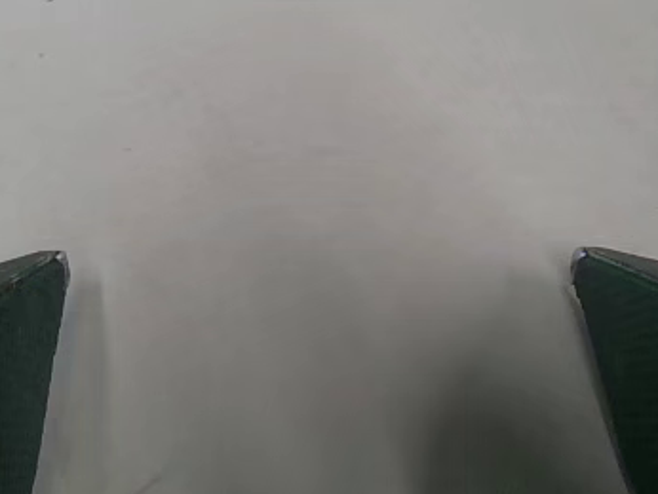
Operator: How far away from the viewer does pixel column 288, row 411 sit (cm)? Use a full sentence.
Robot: Relative to the camera, pixel column 288, row 411 sits at a depth of 9.8 centimeters.
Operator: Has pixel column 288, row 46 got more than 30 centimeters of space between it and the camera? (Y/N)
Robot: N.
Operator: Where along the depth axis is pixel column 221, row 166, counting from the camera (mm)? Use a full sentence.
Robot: From where the picture was taken, pixel column 221, row 166 is about 130 millimeters away.
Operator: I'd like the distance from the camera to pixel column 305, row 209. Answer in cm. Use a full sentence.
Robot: Relative to the camera, pixel column 305, row 209 sits at a depth of 12.2 centimeters.
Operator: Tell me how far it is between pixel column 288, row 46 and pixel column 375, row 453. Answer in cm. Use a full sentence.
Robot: Pixel column 288, row 46 and pixel column 375, row 453 sit about 9.2 centimeters from each other.
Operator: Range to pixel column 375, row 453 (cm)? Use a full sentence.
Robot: Pixel column 375, row 453 lies at roughly 9.4 centimeters from the camera.
